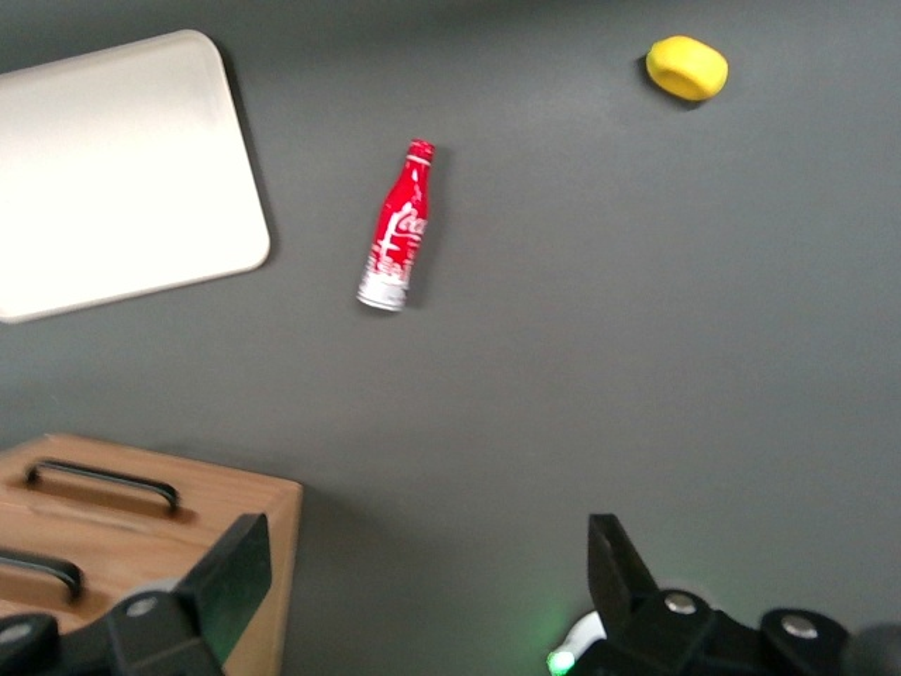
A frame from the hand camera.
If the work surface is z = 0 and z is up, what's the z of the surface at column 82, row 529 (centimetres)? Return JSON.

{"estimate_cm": 19.6}

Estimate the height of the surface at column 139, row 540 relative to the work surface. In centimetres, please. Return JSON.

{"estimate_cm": 18.9}

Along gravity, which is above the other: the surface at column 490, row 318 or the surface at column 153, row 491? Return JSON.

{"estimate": "surface at column 153, row 491"}

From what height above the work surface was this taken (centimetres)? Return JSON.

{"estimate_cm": 64.0}

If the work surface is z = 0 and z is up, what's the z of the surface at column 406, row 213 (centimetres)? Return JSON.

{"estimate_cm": 4.2}

